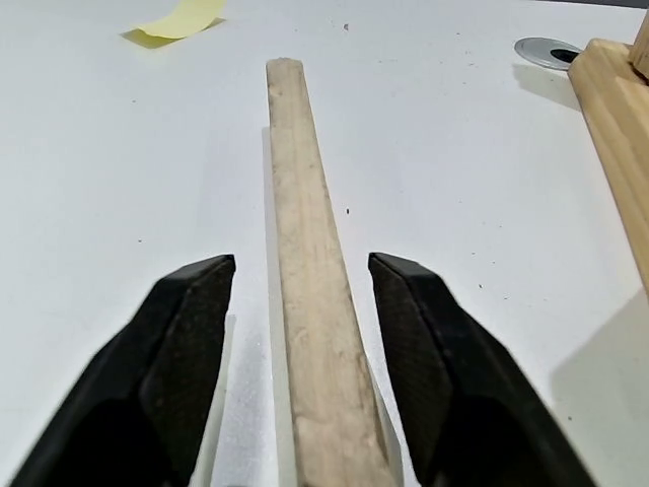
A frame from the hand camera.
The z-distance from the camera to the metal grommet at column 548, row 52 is 0.255 metres.
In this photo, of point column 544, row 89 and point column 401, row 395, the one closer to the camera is point column 401, row 395.
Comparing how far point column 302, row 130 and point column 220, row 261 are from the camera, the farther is point column 302, row 130.
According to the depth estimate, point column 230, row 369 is 0.109 metres from the camera.
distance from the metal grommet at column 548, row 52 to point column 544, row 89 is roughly 0.062 metres
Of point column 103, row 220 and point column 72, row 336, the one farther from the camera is point column 103, row 220.
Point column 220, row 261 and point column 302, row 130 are 0.066 metres apart.
